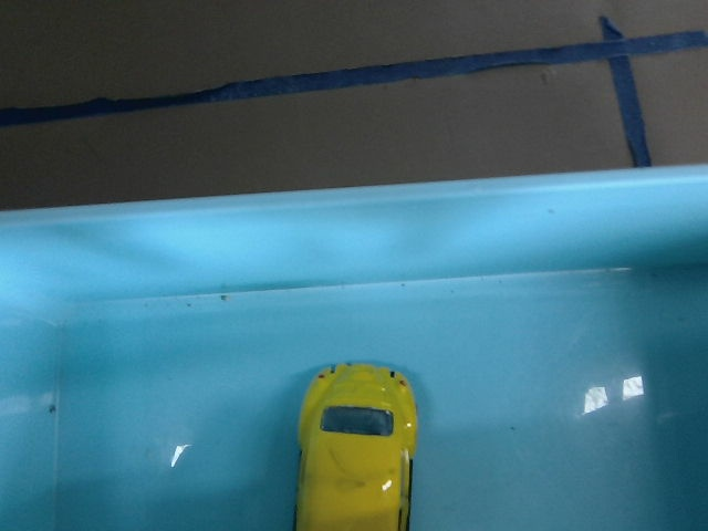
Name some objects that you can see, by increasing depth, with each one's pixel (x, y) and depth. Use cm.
1. yellow toy car: [357, 431], 19.1 cm
2. light blue plastic bin: [158, 361], 22.9 cm

